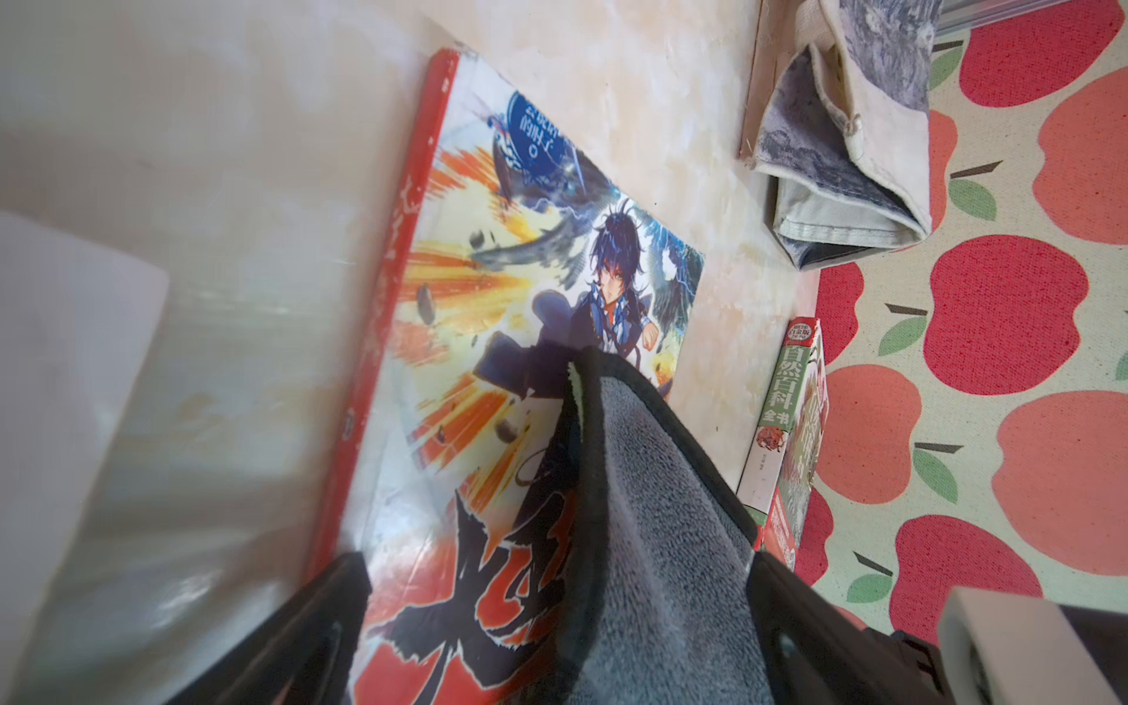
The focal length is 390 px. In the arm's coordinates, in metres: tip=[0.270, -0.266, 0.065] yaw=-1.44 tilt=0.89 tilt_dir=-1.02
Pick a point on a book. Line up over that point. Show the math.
Book: at (526, 268)
Going straight down, the gripper lands at: (463, 509)
Gap right in the image ≈ 0.025 m
Gap up in the image ≈ 0.068 m
Image right, in the arm's axes = (cos(yaw), sin(yaw)) = (cos(-1.44), sin(-1.44)) = (0.130, -0.991)
Image up, in the arm's axes = (-sin(yaw), cos(yaw)) = (0.991, 0.130)
Move = gap right × image right + gap up × image up = 0.025 × (0.130, -0.991) + 0.068 × (0.991, 0.130) = (0.071, -0.016) m
Goal = tip + move = (0.270, -0.266) + (0.071, -0.016) = (0.341, -0.282) m
Distance to move = √(0.071² + (-0.016)²) = 0.073 m
Lined up to begin with (within 0.02 m)? 0.073 ≥ 0.02, so no
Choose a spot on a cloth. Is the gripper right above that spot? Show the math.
Cloth: at (843, 128)
Going straight down, the gripper lands at: (463, 509)
Gap right in the image ≈ 0.233 m
Gap up in the image ≈ 0.148 m
Image right, in the arm's axes = (cos(yaw), sin(yaw)) = (cos(-1.44), sin(-1.44)) = (0.130, -0.991)
Image up, in the arm's axes = (-sin(yaw), cos(yaw)) = (0.991, 0.130)
Move = gap right × image right + gap up × image up = 0.233 × (0.130, -0.991) + 0.148 × (0.991, 0.130) = (0.177, -0.212) m
Goal = tip + move = (0.270, -0.266) + (0.177, -0.212) = (0.447, -0.478) m
Distance to move = √(0.177² + (-0.212)²) = 0.276 m
Lined up (within 0.02 m)? 0.276 ≥ 0.02, so no
